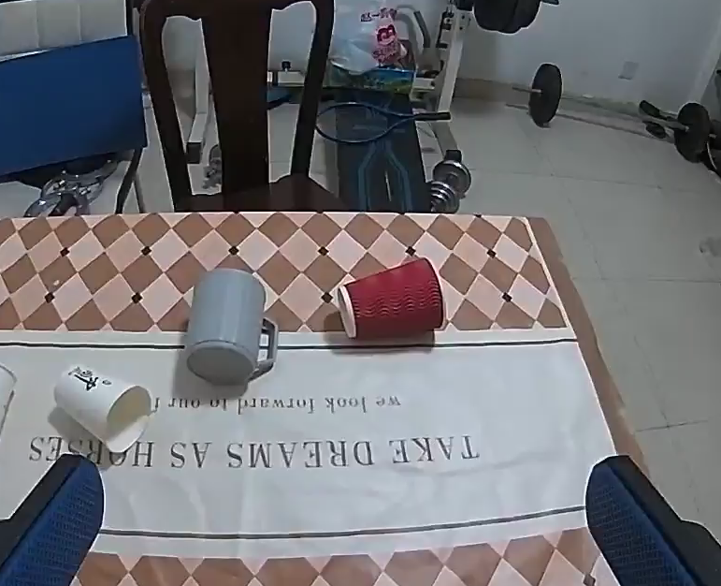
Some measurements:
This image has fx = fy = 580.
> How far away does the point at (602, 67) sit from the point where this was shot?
2.55m
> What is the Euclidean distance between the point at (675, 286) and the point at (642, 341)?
0.37m
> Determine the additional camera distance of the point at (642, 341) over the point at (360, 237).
0.89m
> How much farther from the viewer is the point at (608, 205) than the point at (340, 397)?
1.56m
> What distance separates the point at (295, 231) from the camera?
0.79m
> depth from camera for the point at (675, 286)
1.89m
